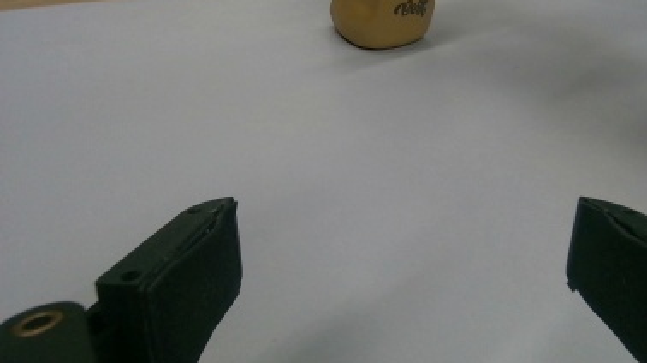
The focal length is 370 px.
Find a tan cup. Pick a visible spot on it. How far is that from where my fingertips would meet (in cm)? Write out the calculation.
Where the fingertips would meet: pixel (394, 216), depth ≈ 11.4 cm
Tan cup: pixel (385, 14), depth ≈ 27.7 cm
Forward = object depth - fingertip depth = 27.7 - 11.4 = 16.3 cm
Right of the fingertips ≈ 0.7 cm
Down from the fingertips ≈ -14.0 cm
Straight-line distance = √(forward² + right² + down²) = √(16.3² + 0.7² + (-14.0)²) = 21.5 cm
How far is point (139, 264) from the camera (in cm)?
6.3
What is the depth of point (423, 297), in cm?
15.2
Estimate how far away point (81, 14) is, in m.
0.292
